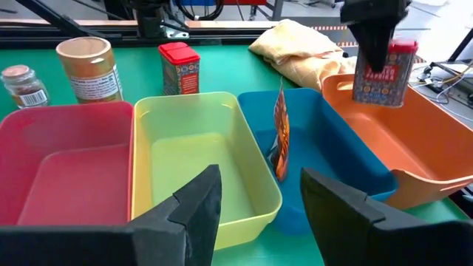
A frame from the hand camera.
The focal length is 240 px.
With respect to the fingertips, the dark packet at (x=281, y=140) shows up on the right side of the frame.
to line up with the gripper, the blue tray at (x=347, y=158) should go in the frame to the left.
